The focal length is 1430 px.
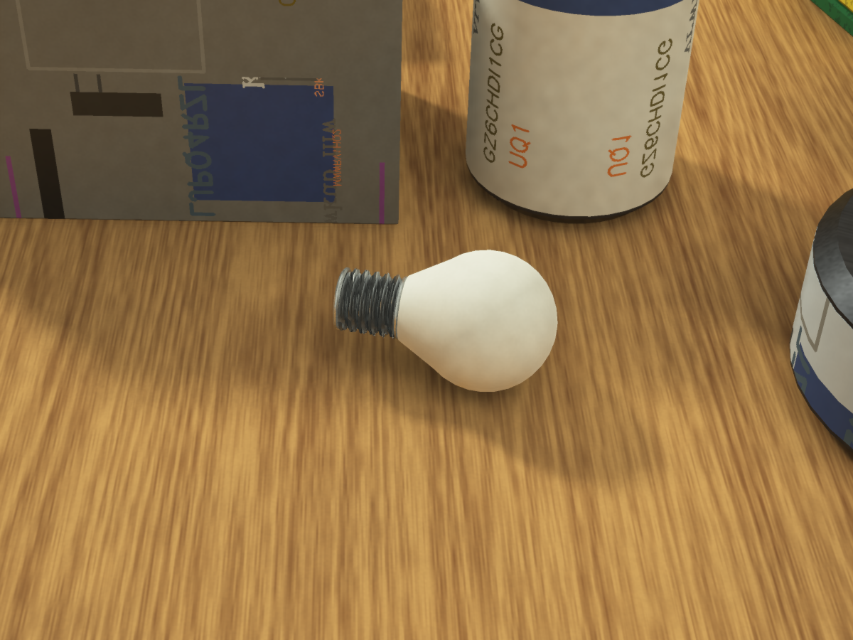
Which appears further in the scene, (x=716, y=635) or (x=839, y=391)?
(x=839, y=391)

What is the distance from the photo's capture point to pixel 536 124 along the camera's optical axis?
0.336m

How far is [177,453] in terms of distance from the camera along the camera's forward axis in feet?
0.945

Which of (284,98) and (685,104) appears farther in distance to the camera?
(685,104)

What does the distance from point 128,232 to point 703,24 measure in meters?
0.196

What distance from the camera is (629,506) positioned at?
280 millimetres

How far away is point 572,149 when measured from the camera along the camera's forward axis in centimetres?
33.7

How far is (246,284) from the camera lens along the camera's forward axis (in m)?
0.332

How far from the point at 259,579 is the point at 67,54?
0.132 meters

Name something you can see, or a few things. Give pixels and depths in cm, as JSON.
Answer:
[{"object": "bulb", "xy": [458, 316], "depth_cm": 28.7}]

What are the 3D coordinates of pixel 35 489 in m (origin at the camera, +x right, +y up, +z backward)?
(-0.076, -0.033, -0.279)

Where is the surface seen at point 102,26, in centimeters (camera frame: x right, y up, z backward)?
(-7.2, 6.5, -31.8)

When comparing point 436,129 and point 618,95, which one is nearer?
point 618,95

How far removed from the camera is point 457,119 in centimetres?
39.3

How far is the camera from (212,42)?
1.051 feet

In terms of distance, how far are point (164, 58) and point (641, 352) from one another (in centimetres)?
12.5

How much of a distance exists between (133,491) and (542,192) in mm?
126

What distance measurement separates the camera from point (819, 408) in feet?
0.964
